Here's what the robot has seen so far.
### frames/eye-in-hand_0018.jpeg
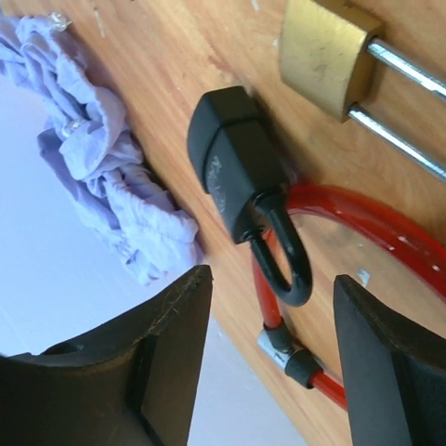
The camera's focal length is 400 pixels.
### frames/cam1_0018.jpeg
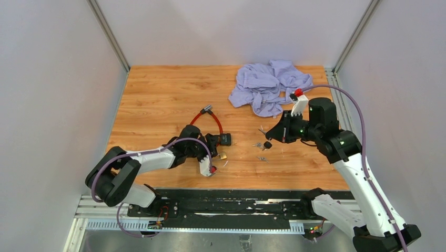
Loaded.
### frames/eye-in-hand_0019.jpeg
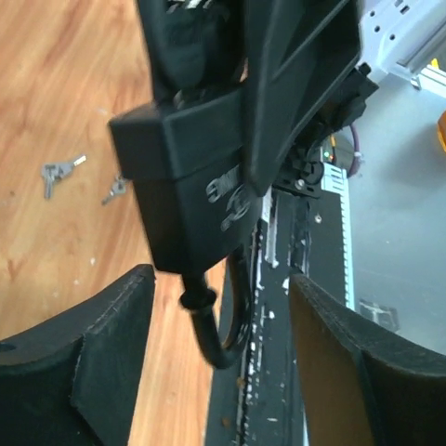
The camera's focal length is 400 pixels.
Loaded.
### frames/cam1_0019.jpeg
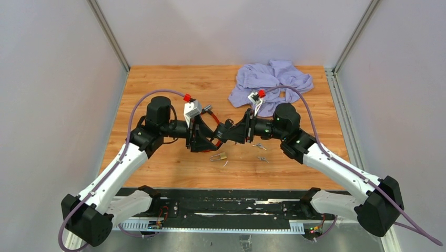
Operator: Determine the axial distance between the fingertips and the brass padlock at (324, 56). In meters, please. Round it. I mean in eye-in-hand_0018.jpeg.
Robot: 0.02 meters from the fingertips.
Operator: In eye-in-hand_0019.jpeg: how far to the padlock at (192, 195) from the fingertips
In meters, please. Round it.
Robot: Estimated at 0.05 meters.
